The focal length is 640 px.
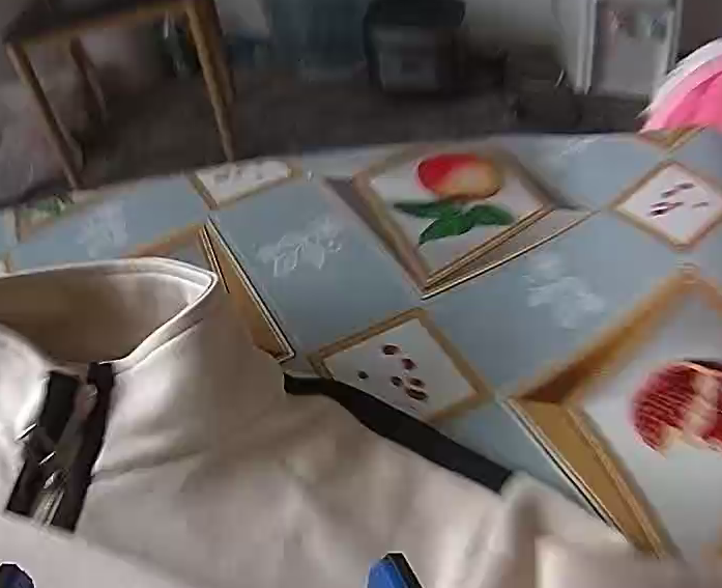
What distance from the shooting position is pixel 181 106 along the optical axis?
1.582m

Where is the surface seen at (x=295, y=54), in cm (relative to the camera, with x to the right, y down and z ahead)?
(-14.1, -64.0, 162.5)

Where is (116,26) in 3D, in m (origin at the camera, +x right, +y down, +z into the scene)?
(-0.419, -0.520, 1.070)

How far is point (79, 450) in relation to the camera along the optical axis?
0.876 ft

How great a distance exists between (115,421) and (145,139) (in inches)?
53.02

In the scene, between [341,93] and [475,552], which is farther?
[341,93]

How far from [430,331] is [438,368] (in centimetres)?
2.4

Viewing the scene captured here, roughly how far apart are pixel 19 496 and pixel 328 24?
1523mm

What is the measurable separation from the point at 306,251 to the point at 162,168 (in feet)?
3.587

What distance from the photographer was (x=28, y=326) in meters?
0.303

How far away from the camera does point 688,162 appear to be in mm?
384

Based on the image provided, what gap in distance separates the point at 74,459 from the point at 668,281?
0.317 meters

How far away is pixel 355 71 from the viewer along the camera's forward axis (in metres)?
1.628

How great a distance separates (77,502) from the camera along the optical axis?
0.835 feet

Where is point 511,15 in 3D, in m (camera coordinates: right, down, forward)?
(0.449, -0.770, 1.625)

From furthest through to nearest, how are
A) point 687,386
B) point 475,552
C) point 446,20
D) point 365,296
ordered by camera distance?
point 446,20 > point 365,296 > point 687,386 > point 475,552

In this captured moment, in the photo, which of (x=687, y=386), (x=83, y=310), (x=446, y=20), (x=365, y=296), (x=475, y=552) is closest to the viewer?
(x=475, y=552)

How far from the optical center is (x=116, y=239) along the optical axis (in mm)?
411

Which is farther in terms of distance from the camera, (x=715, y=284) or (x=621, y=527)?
(x=715, y=284)

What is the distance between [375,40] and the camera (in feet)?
4.631

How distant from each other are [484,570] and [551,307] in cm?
15.9

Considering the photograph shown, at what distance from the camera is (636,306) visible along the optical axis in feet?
1.042

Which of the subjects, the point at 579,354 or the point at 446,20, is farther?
the point at 446,20
